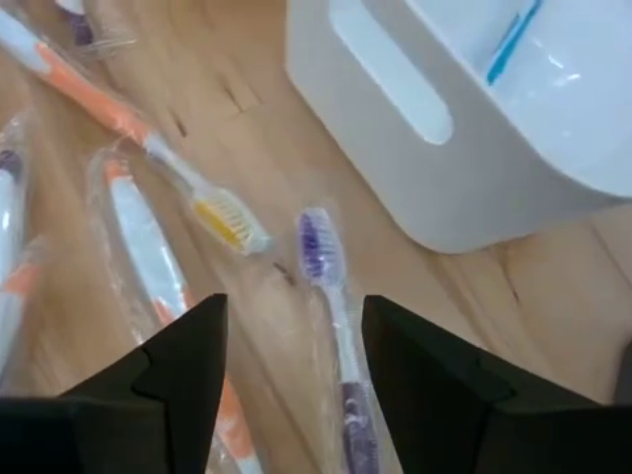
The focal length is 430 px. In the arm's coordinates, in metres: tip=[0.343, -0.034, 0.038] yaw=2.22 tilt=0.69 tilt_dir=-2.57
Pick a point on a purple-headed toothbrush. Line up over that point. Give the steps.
Purple-headed toothbrush: at (332, 296)
Where the gripper would land: (275, 334)
Gap right in the image ≈ 0.022 m
Gap up in the image ≈ 0.014 m
Image right, in the arm's axes = (cos(yaw), sin(yaw)) = (cos(2.22), sin(2.22)) = (-0.605, 0.797)
Image up, in the arm's axes = (-sin(yaw), cos(yaw)) = (-0.797, -0.605)
Move = gap right × image right + gap up × image up = 0.022 × (-0.605, 0.797) + 0.014 × (-0.797, -0.605) = (-0.024, 0.009) m
Goal = tip + move = (0.343, -0.034) + (-0.024, 0.009) = (0.319, -0.025) m
Length of the move = √((-0.024)² + 0.009²) = 0.026 m
Lined up before moving (within 0.02 m)? 0.026 ≥ 0.02, so no
